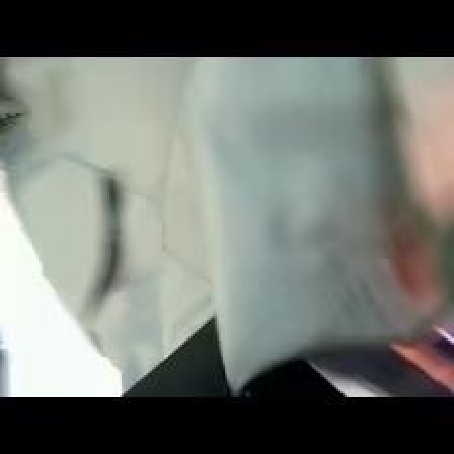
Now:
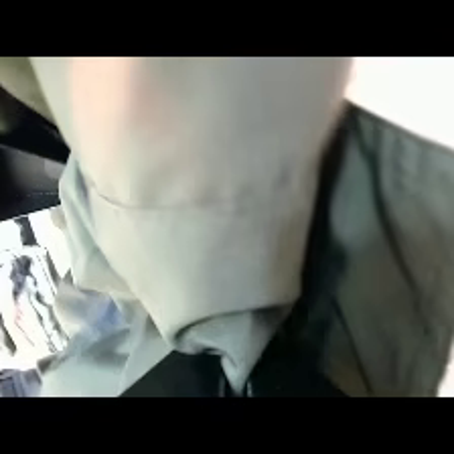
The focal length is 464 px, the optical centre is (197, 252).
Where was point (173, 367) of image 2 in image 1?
on the gripper
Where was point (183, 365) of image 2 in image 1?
on the gripper
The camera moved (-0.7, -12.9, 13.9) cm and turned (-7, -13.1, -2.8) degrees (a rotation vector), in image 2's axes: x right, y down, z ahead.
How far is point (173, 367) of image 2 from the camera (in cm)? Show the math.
Match in image 1: it moves with the camera, so can't triangulate
Estimated depth ≈ 11.6 cm
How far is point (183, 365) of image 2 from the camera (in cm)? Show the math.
Match in image 1: it moves with the camera, so can't triangulate
Estimated depth ≈ 11.7 cm
